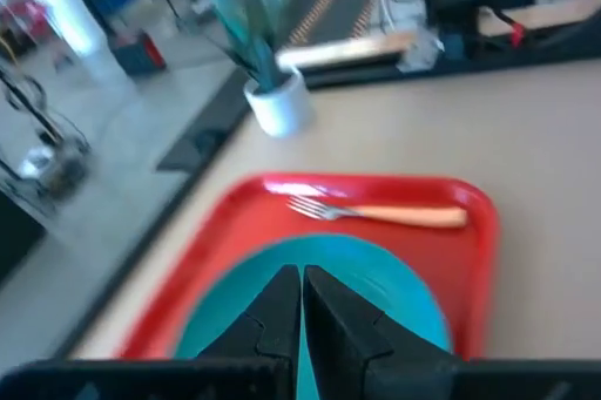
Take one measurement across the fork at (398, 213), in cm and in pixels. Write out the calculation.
Real size ≈ 21.4 cm
Opposite edges: (288, 205), (468, 219)
Size in pixels = √((468 − 288)² + (219 − 205)²) = 181 px
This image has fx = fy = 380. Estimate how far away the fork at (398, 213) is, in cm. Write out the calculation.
Distance = focal length × real size / size in pixels = 380 × 21.4 / 181 = 44.9 cm
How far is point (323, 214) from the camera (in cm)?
47.3
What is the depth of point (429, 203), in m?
0.43
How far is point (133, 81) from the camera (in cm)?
440.5
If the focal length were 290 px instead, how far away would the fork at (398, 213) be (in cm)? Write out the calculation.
Distance = focal length × real size / size in pixels = 290 × 21.4 / 181 = 34.3 cm
